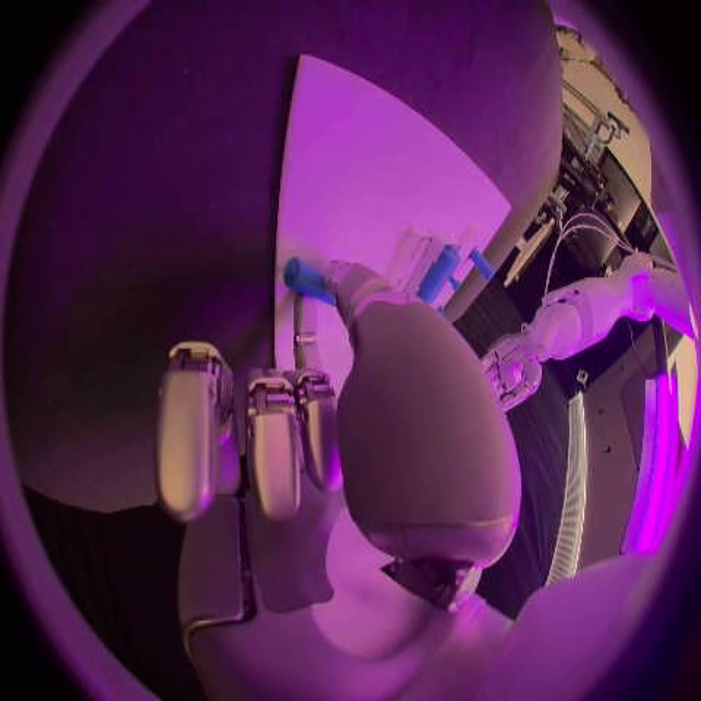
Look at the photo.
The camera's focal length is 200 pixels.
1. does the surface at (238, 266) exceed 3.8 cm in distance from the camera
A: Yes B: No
A: Yes
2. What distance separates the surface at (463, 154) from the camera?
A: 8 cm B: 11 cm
B: 11 cm
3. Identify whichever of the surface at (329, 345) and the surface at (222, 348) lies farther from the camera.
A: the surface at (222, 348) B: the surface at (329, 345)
B: the surface at (329, 345)
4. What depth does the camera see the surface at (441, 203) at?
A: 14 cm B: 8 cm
A: 14 cm
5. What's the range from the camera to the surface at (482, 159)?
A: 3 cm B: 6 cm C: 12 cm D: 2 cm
C: 12 cm
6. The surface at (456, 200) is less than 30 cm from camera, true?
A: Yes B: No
A: Yes
